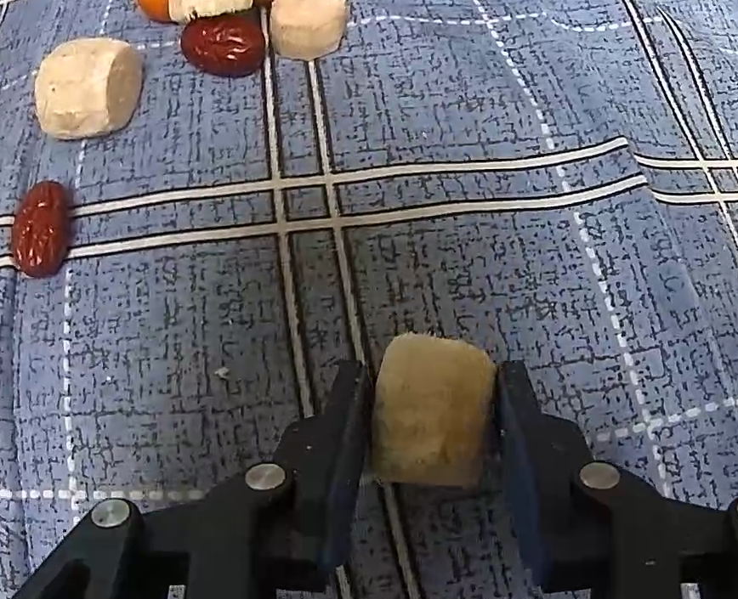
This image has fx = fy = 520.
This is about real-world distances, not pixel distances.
**Question:** Distance from pixel x=71, y=224 to pixel x=282, y=306?
**Answer:** 7.7 centimetres.

**Question:** Pixel x=439, y=215 to pixel x=331, y=411, how far?
**Answer:** 7.4 centimetres.

**Question:** How long would a straight line from pixel x=475, y=491 to pixel x=296, y=353 be?
**Answer:** 5.7 centimetres.

**Question:** Next: pixel x=475, y=491 or pixel x=439, y=215, which is closer to the camera?
**Answer:** Pixel x=475, y=491.

